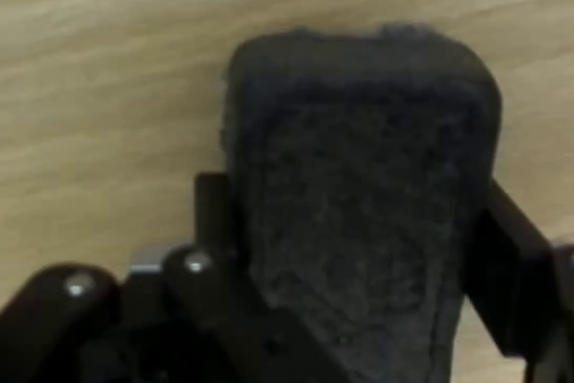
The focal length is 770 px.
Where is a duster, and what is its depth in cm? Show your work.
Position in the image: (362, 197)
Edges: (231, 192), (482, 213)
Size in pixels = sqrt((482 - 231)^2 + (213 - 192)^2) = 252 px
True size: about 4.7 cm
Distance from the camera = focal length * true size / size in pixels = 770 * 4.7 / 252 = 14.4 cm
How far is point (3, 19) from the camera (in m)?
0.165
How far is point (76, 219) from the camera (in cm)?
18.6
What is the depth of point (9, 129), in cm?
17.6
